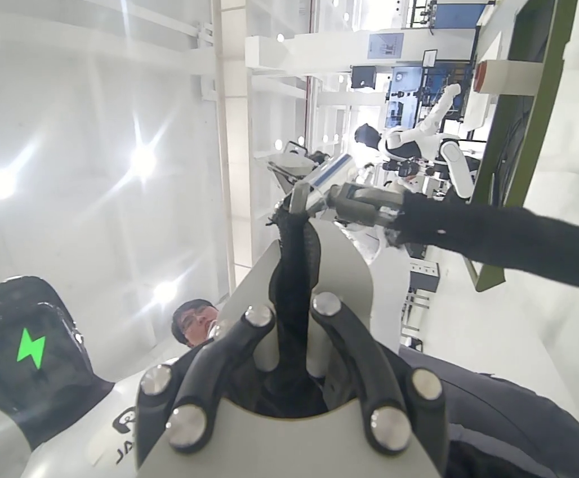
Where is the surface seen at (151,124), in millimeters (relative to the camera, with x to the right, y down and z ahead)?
(-2168, -1808, 4249)

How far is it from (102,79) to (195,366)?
488.3 cm

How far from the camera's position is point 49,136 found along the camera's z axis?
10.566ft

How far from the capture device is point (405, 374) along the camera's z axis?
0.071 metres

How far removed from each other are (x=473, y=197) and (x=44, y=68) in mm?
4581

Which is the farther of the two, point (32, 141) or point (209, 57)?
point (209, 57)

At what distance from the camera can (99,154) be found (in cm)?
370.8

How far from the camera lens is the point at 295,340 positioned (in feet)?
0.388

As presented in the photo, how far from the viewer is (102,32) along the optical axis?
350.3 centimetres

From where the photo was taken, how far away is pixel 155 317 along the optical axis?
4616mm

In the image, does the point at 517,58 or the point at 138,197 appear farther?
the point at 138,197

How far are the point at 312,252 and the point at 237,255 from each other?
6.057 m

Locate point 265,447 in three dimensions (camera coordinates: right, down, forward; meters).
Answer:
(-0.005, 0.043, 0.054)

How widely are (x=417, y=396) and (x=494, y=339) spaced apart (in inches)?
118.09

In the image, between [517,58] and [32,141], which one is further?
[32,141]

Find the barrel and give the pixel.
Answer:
(332, 176)

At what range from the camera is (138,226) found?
4.251m

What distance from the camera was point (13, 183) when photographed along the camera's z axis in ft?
9.751
